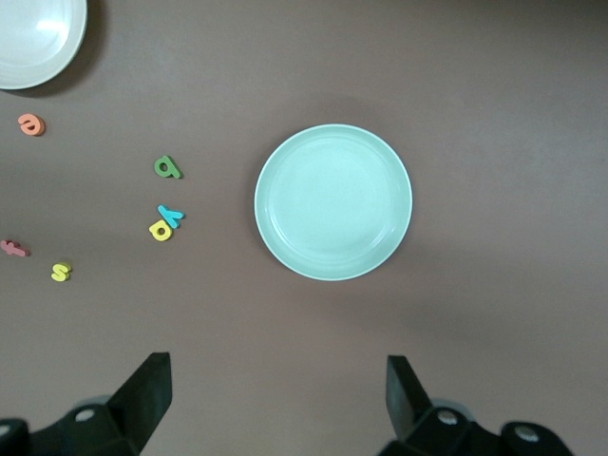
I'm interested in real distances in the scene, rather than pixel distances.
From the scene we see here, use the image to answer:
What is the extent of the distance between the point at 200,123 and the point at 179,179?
0.078m

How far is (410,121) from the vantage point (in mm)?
465

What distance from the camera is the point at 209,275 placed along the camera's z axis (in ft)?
1.664

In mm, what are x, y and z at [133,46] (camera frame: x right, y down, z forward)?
(-210, -223, 442)

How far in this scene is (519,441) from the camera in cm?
9.3

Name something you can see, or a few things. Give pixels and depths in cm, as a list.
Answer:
- green plate (332, 201): 48.2 cm

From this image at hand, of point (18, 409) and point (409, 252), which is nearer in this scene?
point (409, 252)

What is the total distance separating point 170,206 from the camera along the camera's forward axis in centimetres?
48.6

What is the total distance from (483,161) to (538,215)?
11.0 cm

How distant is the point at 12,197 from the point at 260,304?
358mm

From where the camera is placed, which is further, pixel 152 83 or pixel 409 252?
pixel 409 252

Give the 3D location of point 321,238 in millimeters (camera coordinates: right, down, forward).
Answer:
(20, 12, 492)

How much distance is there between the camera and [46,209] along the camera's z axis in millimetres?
485

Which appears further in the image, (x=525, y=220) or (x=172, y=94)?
(x=525, y=220)

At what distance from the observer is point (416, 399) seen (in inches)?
4.51

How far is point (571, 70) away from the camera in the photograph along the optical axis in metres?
0.455

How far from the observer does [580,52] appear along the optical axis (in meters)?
0.451

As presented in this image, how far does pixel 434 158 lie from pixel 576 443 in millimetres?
504
